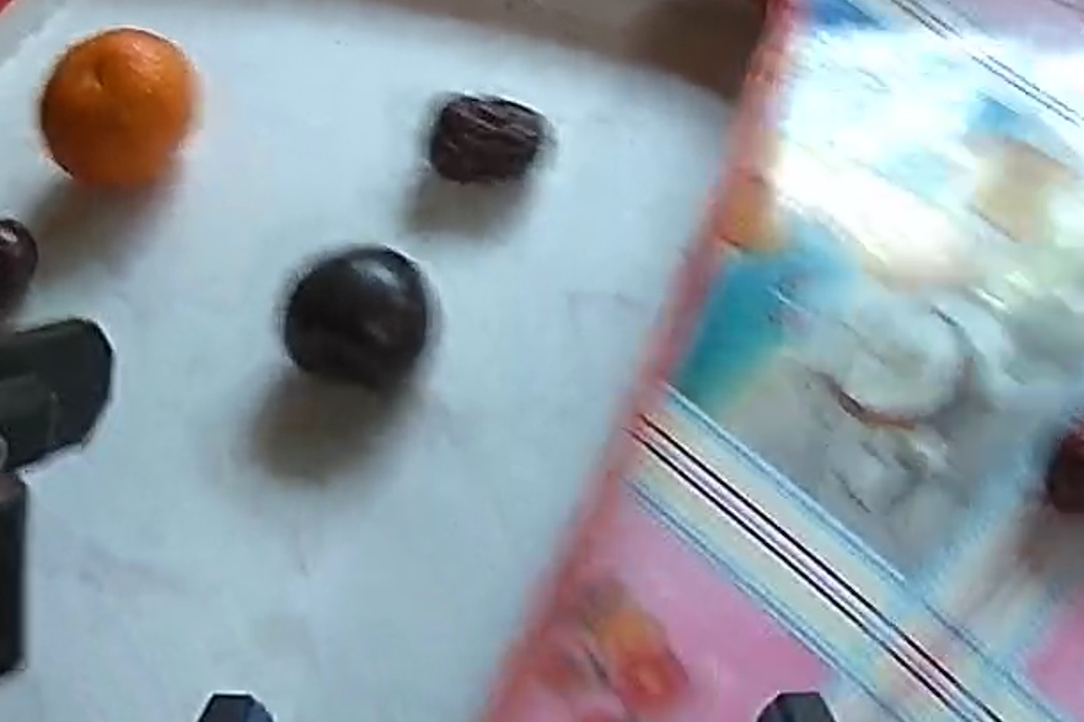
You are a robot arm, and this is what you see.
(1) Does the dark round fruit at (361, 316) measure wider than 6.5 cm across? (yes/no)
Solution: No.
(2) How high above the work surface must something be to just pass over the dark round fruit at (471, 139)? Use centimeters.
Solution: 2.3
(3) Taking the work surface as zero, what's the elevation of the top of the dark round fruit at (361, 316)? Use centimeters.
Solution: 2.8
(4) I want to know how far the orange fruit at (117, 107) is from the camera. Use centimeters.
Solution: 21.1
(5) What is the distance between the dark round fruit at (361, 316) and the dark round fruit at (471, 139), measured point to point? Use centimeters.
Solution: 5.1
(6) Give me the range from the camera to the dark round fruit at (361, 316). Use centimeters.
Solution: 19.1
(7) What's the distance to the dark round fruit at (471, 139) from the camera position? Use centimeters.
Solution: 21.7
